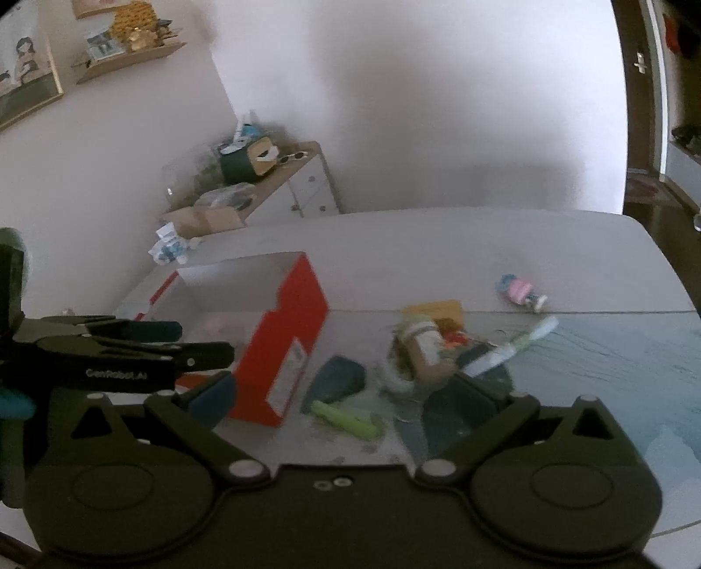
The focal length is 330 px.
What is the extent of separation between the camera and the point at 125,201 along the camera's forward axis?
2.731ft

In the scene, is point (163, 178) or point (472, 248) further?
point (163, 178)

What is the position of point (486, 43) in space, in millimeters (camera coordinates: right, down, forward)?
(484, -877, 777)

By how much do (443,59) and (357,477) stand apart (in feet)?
4.105

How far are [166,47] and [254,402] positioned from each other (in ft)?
3.894

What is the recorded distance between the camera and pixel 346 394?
0.373 metres

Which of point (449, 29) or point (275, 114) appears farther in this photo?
point (275, 114)

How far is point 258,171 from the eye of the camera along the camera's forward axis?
1.076 metres

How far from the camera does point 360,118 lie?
1142 mm

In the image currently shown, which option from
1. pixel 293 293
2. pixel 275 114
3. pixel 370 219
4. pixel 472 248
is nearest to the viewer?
pixel 293 293

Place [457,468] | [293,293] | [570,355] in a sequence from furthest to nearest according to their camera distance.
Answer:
[293,293] > [570,355] > [457,468]

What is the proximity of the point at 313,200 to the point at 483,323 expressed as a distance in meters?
0.983

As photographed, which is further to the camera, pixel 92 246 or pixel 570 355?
pixel 92 246

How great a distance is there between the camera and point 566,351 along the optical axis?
12.38 inches

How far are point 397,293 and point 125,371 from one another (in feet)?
1.305

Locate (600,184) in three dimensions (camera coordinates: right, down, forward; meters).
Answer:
(1.019, -0.456, 0.941)

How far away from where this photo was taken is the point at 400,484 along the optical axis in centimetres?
5.3

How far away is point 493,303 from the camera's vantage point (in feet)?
1.337

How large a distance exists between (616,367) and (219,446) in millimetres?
399

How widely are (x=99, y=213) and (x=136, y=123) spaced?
1.129 ft

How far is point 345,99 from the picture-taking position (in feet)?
3.603

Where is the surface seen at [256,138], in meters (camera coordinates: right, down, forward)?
(-0.332, -0.608, 1.096)

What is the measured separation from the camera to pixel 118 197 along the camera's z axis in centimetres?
80.4
